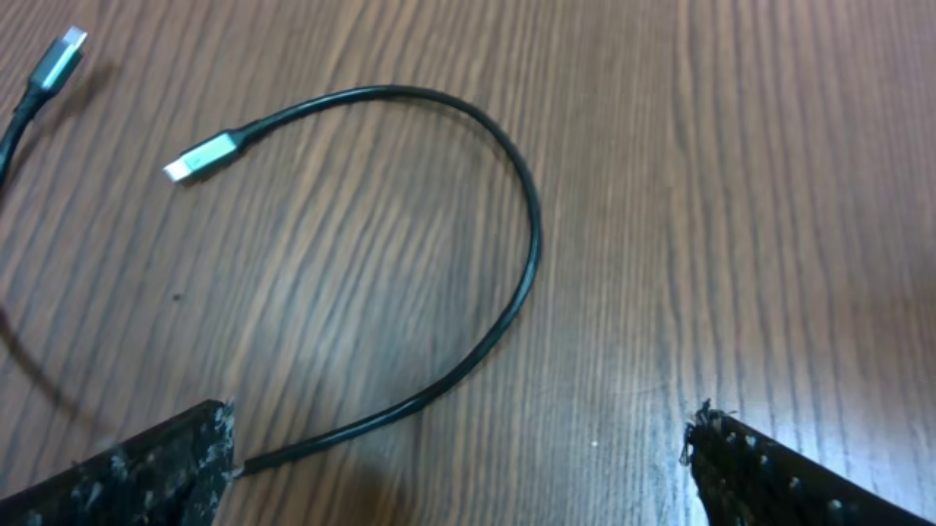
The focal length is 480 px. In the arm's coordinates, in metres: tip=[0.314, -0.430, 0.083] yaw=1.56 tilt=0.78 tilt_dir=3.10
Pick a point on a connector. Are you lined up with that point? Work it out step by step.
Connector: pixel (56, 66)
Spot straight below the gripper: (459, 428)
Gap right in the picture ≈ -0.171 m
Gap up in the picture ≈ 0.141 m
Picture right, in the arm's axes = (cos(yaw), sin(yaw)) = (cos(1.56), sin(1.56)) = (0.011, 1.000)
Picture up, in the arm's axes = (-sin(yaw), cos(yaw)) = (-1.000, 0.011)
Move = gap right * picture right + gap up * picture up = -0.171 * (0.011, 1.000) + 0.141 * (-1.000, 0.011) = (-0.143, -0.169) m
New position = tip + move = (0.314, -0.430) + (-0.143, -0.169) = (0.171, -0.599) m
Distance to move = sqrt((-0.143)^2 + (-0.169)^2) = 0.221 m
Lined up (within 0.02 m)? 0.221 >= 0.02, so no
